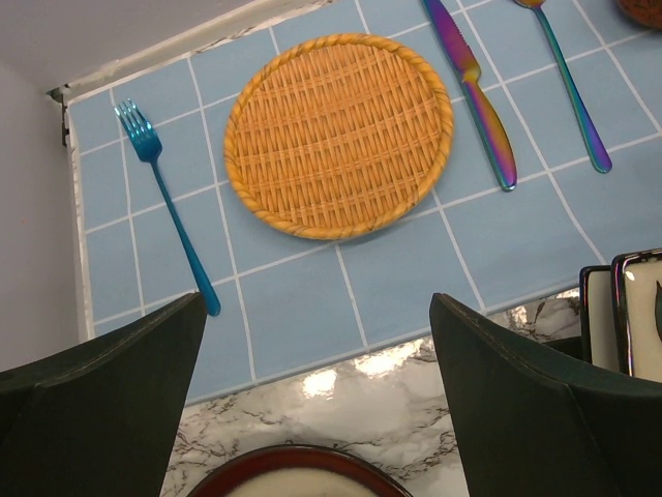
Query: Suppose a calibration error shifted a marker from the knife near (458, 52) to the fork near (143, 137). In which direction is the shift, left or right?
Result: left
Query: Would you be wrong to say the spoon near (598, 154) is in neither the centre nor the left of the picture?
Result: no
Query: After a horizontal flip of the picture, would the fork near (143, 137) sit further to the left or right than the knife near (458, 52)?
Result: right
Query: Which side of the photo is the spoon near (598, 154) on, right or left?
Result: right
